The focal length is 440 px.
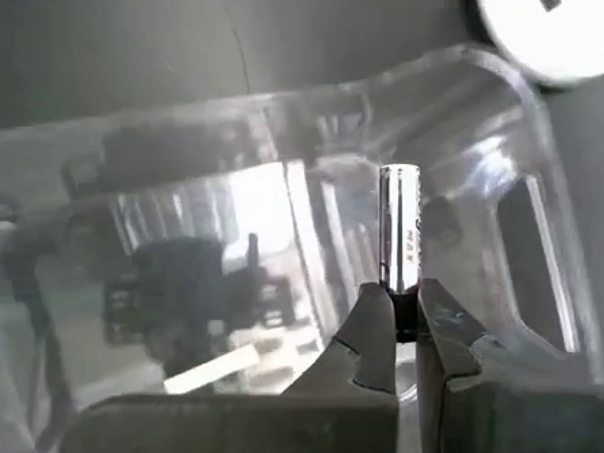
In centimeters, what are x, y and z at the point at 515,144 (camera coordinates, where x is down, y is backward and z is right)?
(-5.7, -28.9, 14.8)

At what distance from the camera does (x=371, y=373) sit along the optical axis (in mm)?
63

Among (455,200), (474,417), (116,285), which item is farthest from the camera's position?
(455,200)

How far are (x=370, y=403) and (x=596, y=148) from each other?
0.356 metres

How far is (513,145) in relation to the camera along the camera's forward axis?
0.288 m

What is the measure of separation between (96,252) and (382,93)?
0.182m

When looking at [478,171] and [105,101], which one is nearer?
[105,101]

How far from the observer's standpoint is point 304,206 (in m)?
0.244

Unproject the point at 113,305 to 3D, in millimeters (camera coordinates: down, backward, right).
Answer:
(38, -218, -90)

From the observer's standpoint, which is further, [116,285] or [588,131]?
[588,131]

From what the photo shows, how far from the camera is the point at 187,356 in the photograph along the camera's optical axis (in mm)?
224

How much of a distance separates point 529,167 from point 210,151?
21.3 centimetres

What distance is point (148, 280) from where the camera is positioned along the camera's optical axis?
0.223 metres

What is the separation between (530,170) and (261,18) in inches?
7.95

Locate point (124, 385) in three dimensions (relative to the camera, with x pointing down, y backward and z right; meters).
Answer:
(0.077, -0.216, -0.085)

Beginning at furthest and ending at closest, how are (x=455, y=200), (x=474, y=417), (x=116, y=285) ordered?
(x=455, y=200) > (x=116, y=285) > (x=474, y=417)

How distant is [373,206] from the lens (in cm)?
25.6

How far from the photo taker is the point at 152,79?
23.1cm

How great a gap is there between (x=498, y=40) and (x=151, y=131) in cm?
22.0

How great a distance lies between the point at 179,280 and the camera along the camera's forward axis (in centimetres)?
22.6

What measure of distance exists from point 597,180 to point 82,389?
35.5 centimetres

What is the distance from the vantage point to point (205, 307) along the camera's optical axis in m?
0.228

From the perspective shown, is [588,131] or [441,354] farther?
[588,131]
